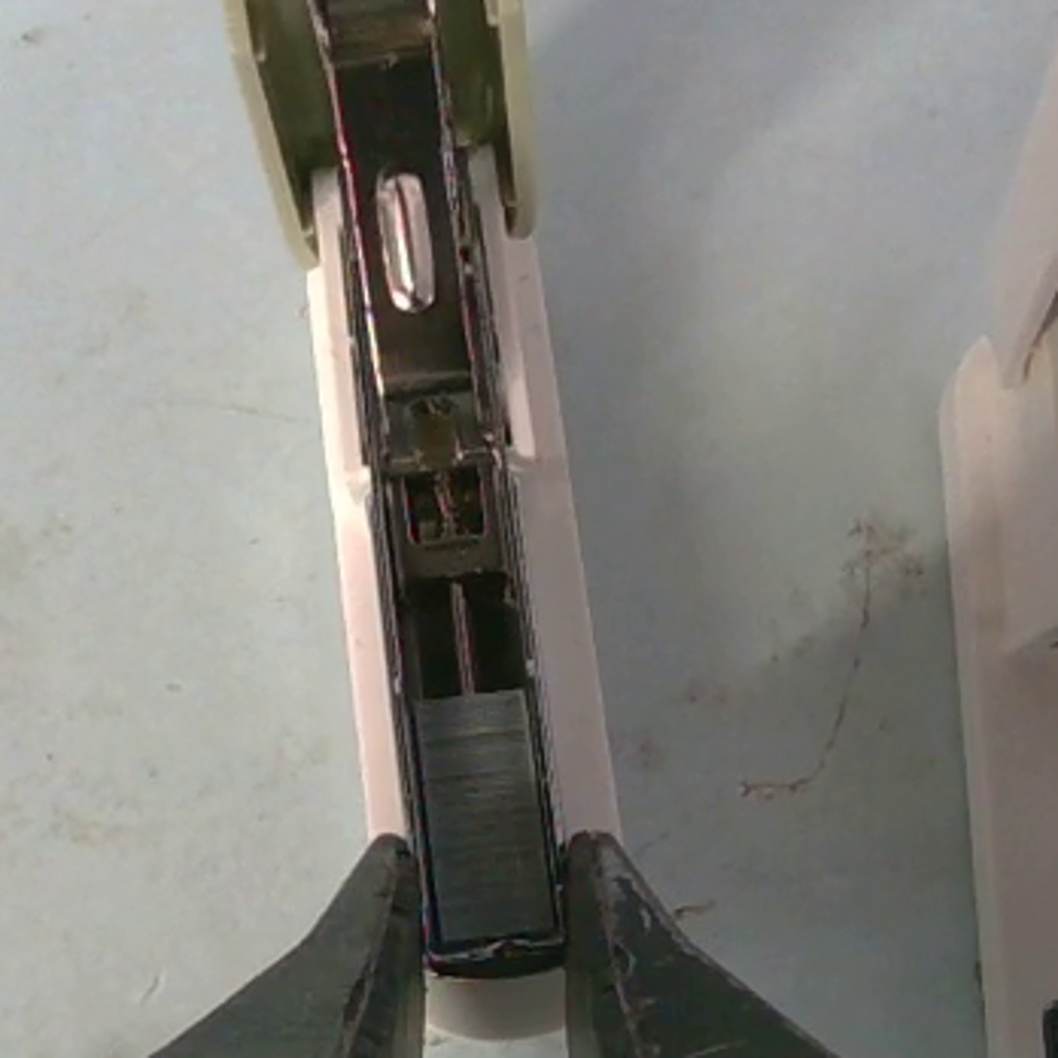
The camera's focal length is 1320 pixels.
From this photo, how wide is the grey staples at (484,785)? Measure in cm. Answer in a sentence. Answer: The grey staples at (484,785) is approximately 1.3 cm in width.
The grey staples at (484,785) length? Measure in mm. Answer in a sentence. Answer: The length of the grey staples at (484,785) is about 26 mm.
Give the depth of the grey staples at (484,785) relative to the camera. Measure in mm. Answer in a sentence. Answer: The z-distance from the camera to the grey staples at (484,785) is 138 mm.
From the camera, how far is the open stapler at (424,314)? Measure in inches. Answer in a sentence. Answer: The open stapler at (424,314) lies at roughly 5.3 in from the camera.
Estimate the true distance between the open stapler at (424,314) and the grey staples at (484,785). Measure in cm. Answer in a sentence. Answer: The open stapler at (424,314) and the grey staples at (484,785) sit about 4.9 cm from each other.
